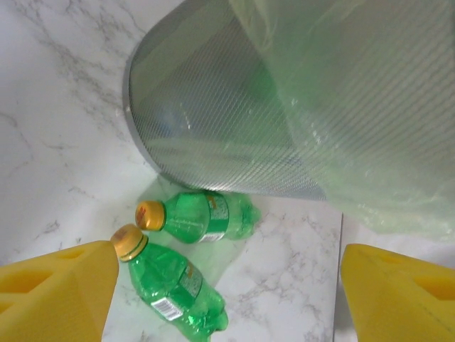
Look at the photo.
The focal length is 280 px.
To aim the arm at the green bottle @ (166,281), jog it 5.9 centimeters left and 14.6 centimeters down.
Along where the gripper points, the separation between its tips and the yellow cap @ (149,210) is 14.3 centimeters.
To be in line with the barcode @ (165,306), the fingertips should slide 6.1 centimeters left.
The left/right displacement of the yellow cap @ (149,210) relative to the tool tip is 7.7 centimeters left.
The fingertips would draw level with the green bottle @ (166,281) after a forward move of 10.6 centimeters.
Counting only the direction the gripper points, the barcode @ (165,306) is ahead of the jaw tips by 9.5 centimeters.
